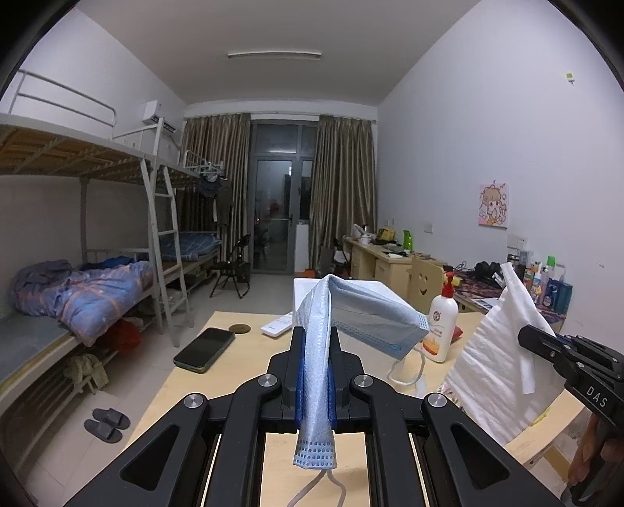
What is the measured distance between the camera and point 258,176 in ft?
12.154

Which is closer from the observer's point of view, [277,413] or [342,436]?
[277,413]

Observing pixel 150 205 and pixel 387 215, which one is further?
pixel 387 215

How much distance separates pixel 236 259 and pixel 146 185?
191.9cm

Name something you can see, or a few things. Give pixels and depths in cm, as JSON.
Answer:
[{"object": "wooden table", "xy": [234, 371], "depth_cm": 41.3}, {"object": "light blue face mask", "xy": [367, 316], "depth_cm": 13.4}, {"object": "phone", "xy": [205, 349], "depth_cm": 45.0}, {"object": "remote", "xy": [277, 326], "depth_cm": 58.3}]

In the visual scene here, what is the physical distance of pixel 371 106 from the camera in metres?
3.405

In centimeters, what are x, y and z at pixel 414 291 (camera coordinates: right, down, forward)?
(59.6, 12.1, 133.0)

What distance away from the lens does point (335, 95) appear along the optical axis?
316.2 cm

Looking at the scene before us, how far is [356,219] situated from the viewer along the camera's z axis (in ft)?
12.443

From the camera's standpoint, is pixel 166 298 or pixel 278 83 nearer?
pixel 166 298

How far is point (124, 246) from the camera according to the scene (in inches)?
89.20

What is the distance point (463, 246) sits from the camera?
165.2cm

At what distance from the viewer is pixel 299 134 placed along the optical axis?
11.772 ft

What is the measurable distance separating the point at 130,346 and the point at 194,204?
283.9cm

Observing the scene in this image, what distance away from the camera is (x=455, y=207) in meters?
1.731

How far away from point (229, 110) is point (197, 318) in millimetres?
3399

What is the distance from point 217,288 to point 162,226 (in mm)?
1456

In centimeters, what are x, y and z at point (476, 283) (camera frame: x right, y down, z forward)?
(96.1, 7.0, 118.1)
